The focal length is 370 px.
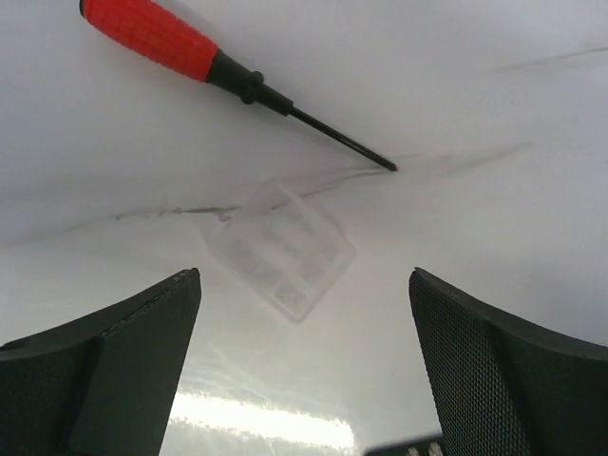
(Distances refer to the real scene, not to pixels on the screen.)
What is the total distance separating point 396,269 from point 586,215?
0.145 m

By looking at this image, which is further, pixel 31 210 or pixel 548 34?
pixel 548 34

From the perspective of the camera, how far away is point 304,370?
0.678ft

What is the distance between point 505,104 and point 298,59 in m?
0.132

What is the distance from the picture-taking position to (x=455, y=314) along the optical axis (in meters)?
0.101

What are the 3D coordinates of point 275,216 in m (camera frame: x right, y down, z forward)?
(-0.015, -0.007, 0.196)

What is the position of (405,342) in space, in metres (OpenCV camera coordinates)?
(0.060, 0.067, 0.221)

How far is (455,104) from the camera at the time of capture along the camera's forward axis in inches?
8.58

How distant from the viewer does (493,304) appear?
235 millimetres

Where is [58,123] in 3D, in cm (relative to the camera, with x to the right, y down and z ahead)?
(-11.3, -4.9, 16.9)

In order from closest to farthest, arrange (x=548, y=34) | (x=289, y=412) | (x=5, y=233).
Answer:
1. (x=5, y=233)
2. (x=289, y=412)
3. (x=548, y=34)

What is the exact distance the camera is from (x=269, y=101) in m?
0.182

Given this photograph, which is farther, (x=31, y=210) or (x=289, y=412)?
(x=289, y=412)

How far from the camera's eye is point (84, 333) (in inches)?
3.15

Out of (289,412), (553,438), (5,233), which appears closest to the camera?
(553,438)

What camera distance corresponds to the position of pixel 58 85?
16.8 centimetres

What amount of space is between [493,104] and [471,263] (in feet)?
0.322

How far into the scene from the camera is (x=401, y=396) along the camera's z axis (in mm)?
223

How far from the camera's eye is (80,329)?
0.083m

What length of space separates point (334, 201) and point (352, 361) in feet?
0.303

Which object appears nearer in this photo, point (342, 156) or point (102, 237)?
point (102, 237)

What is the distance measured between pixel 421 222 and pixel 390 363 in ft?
0.280

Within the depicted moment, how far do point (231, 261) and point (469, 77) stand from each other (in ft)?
0.574
